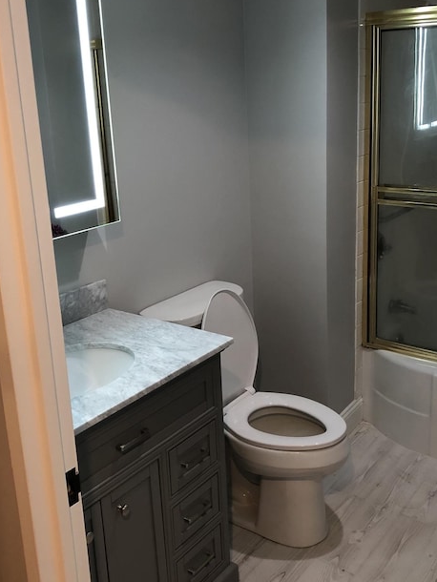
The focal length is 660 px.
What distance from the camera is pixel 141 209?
237 cm

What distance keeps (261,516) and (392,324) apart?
1132mm

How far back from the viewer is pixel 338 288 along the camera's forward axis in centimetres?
288

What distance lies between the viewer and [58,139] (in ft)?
6.43

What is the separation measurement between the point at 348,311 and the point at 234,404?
2.54ft

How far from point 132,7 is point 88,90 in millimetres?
396

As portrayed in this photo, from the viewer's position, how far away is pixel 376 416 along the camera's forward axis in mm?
3194

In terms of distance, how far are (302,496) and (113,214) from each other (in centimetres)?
122

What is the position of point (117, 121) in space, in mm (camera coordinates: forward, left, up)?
(2202, 342, 576)

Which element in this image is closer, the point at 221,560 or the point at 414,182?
the point at 221,560

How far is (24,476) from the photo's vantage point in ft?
3.77

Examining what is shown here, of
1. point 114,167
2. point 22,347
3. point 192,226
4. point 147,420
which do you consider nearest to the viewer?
point 22,347

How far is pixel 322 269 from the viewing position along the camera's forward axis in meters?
2.78

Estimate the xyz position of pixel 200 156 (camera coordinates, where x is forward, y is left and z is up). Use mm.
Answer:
(2583, 70, 533)

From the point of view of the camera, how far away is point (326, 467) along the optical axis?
2342 mm

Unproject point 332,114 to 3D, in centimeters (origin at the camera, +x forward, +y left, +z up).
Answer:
(262, -46, 72)

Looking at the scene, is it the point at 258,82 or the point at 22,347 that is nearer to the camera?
the point at 22,347

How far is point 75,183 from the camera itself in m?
2.04

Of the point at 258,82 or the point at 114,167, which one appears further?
the point at 258,82

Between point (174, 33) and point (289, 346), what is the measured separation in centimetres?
142

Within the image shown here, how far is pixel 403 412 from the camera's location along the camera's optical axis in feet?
9.99

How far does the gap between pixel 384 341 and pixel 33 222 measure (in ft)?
7.76

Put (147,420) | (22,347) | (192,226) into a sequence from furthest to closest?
(192,226) > (147,420) > (22,347)
